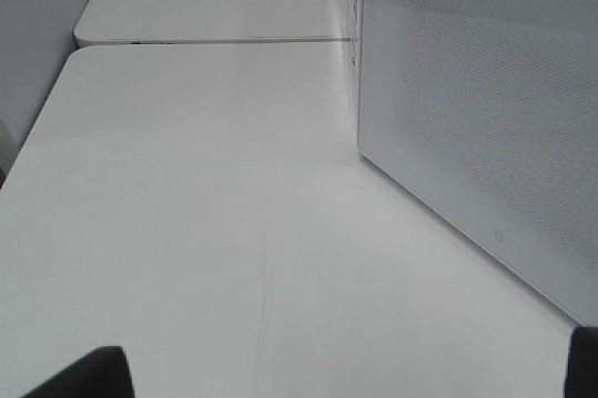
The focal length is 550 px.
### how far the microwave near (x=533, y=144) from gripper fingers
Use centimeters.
roughly 28.7 cm

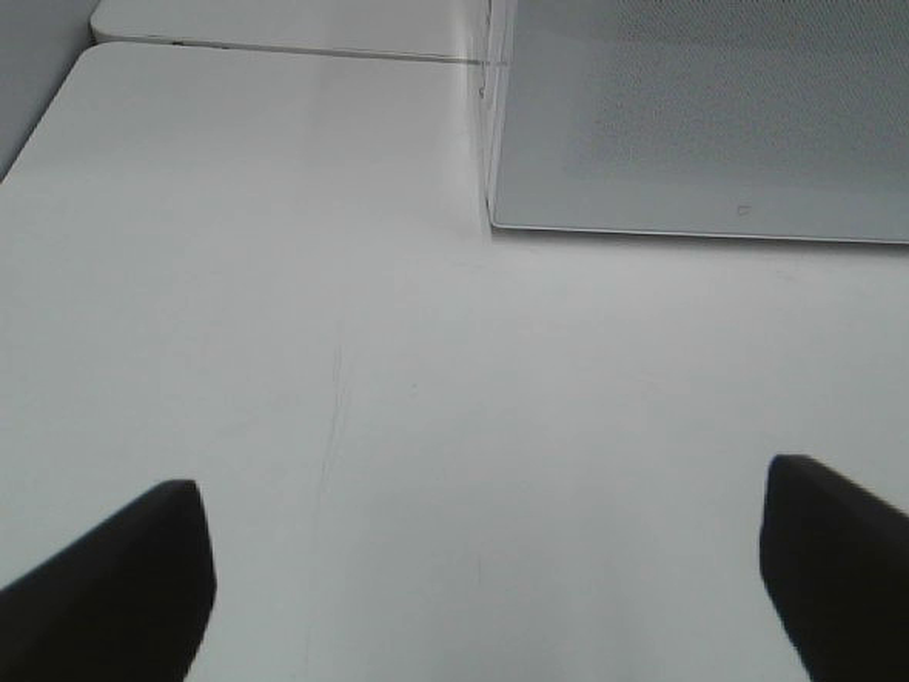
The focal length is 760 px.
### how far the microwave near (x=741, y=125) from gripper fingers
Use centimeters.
roughly 40.9 cm

